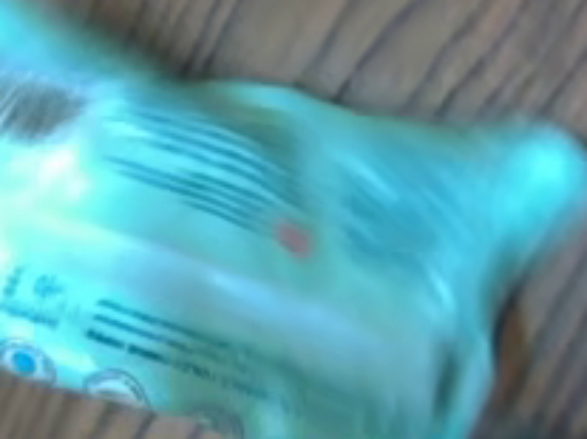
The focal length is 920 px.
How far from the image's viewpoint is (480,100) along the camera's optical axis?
0.652ft

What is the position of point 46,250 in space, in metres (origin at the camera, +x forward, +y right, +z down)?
(0.185, -0.050, 0.007)

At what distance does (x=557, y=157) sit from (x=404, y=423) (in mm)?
59

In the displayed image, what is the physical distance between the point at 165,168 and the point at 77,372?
46 millimetres

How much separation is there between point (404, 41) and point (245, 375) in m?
0.08

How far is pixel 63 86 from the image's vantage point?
191 mm

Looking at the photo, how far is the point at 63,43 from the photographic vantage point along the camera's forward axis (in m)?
0.20

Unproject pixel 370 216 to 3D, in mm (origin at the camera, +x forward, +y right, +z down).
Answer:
(190, 14, -1)

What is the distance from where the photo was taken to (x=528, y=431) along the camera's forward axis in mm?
195

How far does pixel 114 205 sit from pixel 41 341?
0.107ft

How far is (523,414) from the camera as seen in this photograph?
0.644 ft

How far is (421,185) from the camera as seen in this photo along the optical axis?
19.3 cm

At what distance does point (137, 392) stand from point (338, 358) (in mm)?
40

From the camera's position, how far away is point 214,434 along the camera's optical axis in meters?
0.21

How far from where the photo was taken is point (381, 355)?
0.19 meters

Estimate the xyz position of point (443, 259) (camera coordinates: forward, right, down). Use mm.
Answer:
(191, 27, 7)

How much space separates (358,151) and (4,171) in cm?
7.3

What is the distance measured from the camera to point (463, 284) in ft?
0.63
